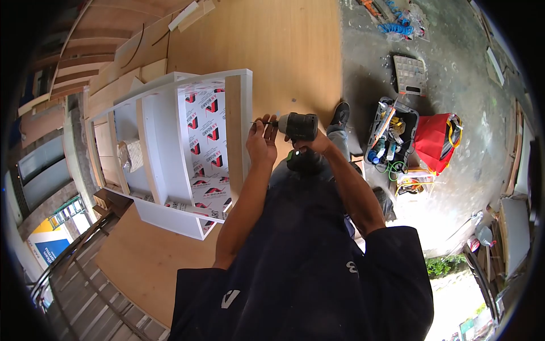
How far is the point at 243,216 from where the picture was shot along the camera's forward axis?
384 mm

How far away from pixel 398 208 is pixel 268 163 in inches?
54.09

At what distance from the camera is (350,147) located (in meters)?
1.182

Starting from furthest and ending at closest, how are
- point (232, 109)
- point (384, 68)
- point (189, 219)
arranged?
point (384, 68)
point (189, 219)
point (232, 109)

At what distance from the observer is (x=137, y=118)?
1.781 feet

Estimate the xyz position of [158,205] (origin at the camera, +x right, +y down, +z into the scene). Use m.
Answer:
(-0.547, 0.117, 0.702)

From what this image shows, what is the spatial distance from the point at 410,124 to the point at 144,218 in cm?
177.2

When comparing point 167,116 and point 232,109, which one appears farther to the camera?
point 167,116

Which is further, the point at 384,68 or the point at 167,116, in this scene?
the point at 384,68

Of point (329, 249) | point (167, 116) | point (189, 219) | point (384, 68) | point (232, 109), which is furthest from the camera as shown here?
point (384, 68)

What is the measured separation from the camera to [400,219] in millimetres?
1178

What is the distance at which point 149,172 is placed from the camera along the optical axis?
651 millimetres

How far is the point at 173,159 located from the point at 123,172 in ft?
1.344

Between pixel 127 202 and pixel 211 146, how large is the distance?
151.1 cm

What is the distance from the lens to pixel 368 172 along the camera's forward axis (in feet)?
4.009

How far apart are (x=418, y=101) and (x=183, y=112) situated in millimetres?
1854

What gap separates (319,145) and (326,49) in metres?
0.931

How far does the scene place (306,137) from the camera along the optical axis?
1.401 feet

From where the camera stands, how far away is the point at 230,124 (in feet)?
1.611

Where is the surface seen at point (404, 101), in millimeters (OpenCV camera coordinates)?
(948, -573, 919)

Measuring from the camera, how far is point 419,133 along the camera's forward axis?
89.0cm

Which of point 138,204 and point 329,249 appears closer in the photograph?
point 329,249

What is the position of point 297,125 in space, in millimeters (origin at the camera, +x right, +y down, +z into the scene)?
(58, -133, 412)
